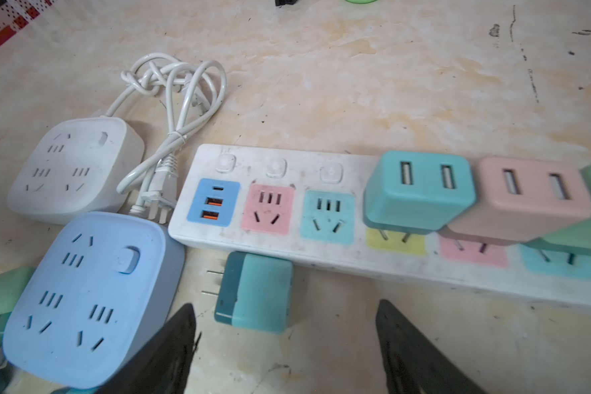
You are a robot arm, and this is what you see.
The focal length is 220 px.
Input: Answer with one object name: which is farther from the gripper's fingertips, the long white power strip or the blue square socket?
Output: The blue square socket.
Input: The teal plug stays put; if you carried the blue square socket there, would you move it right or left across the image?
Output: Right.
